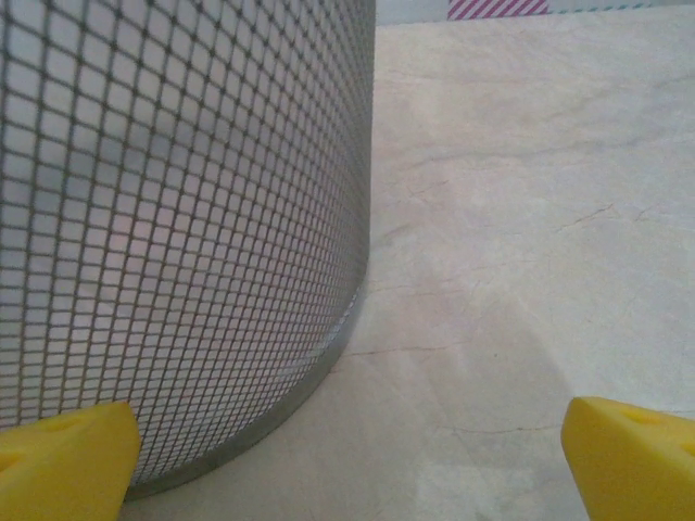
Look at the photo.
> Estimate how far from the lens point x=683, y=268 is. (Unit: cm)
Close to 18.7 cm.
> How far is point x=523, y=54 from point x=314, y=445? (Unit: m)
It comes to 0.312 m.
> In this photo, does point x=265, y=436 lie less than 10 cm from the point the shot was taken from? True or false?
false
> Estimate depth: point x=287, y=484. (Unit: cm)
It's roughly 14.7 cm from the lens.
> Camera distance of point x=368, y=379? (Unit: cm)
Approximately 16.8 cm.
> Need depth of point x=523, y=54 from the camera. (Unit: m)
Estimated at 0.317 m.
